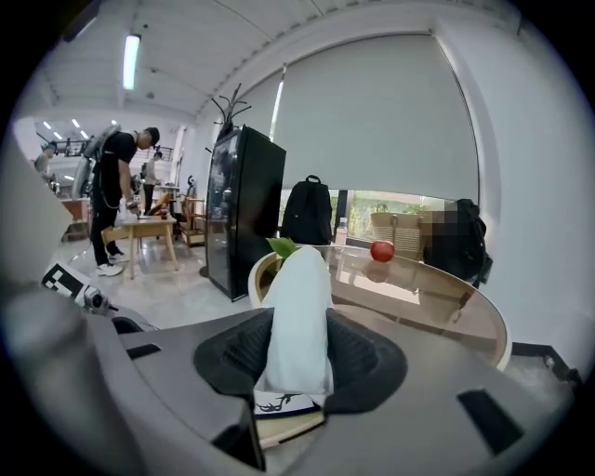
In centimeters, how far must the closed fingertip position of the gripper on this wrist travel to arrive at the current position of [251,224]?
83.8

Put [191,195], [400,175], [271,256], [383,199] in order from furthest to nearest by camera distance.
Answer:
[191,195], [383,199], [400,175], [271,256]

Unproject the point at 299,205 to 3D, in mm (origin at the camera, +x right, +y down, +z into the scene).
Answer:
(-9, -237, 971)

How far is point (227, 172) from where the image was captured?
0.75 metres

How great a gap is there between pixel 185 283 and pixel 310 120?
5.874 ft

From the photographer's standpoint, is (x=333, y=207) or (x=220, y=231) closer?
(x=220, y=231)

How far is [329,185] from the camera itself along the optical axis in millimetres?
1054

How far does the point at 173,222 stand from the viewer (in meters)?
1.02

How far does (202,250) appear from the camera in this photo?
1.76m

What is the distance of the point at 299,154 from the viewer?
118.3cm

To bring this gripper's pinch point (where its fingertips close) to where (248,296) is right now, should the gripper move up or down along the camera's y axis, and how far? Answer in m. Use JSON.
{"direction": "down", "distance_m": 0.351}

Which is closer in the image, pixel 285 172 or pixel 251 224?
pixel 251 224

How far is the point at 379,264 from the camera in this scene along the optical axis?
42.9 centimetres

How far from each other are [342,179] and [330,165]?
0.16 meters

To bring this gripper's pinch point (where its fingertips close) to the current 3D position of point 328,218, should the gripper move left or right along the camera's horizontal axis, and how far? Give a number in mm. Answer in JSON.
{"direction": "right", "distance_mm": 196}

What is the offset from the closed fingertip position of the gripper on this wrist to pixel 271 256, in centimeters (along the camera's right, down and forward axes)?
(-7.3, -0.7, 27.3)

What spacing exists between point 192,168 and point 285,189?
273.3cm

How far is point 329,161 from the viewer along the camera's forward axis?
1.03m

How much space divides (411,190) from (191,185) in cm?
336.2

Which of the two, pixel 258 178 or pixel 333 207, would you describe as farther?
pixel 333 207

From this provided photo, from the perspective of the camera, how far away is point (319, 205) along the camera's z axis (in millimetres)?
968

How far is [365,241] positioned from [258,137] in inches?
40.43

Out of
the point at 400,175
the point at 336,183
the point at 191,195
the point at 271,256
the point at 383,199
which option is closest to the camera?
the point at 271,256

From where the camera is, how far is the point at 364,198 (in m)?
0.96

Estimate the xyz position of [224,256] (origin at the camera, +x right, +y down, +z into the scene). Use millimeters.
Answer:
(-485, 105, 823)

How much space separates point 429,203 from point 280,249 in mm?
979

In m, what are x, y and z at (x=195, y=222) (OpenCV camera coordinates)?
(-1.933, -0.310, 2.220)
